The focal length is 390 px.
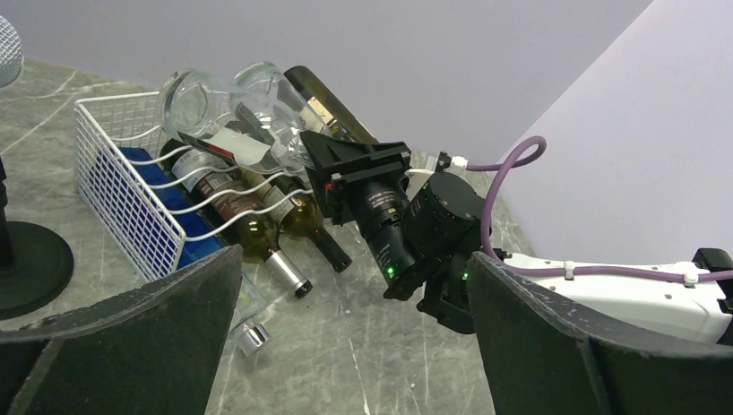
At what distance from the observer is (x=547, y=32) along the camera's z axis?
0.846 metres

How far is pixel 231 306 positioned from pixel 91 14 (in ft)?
2.222

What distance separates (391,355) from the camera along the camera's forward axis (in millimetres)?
580

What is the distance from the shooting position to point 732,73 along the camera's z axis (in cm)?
72.1

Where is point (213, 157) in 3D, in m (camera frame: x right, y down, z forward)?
(-0.217, -0.071, 0.552)

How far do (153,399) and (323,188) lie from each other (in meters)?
0.358

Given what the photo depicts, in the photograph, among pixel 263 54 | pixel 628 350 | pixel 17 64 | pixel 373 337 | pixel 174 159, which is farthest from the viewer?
pixel 263 54

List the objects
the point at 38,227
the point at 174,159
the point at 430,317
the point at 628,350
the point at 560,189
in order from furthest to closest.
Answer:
the point at 560,189 → the point at 430,317 → the point at 174,159 → the point at 38,227 → the point at 628,350

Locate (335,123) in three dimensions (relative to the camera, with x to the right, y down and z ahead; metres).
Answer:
(-0.047, -0.129, 0.597)

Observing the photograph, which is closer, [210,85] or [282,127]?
[210,85]

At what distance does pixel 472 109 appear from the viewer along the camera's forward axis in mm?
967

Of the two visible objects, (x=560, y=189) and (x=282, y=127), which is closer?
(x=282, y=127)

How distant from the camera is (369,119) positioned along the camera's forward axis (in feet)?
2.974

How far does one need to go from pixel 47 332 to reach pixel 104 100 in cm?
46.5

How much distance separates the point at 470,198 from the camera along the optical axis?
1.127 feet

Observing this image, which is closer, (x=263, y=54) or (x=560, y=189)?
(x=263, y=54)

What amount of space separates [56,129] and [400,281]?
21.40 inches

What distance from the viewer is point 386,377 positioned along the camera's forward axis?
0.551m

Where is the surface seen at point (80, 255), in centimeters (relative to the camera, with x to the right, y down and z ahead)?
(-34.2, 5.8, 46.0)

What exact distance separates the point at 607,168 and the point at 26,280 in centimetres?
105.8

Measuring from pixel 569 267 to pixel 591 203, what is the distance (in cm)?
66.3

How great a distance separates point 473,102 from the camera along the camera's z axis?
95.0 centimetres

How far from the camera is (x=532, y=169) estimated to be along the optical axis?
1.064 metres
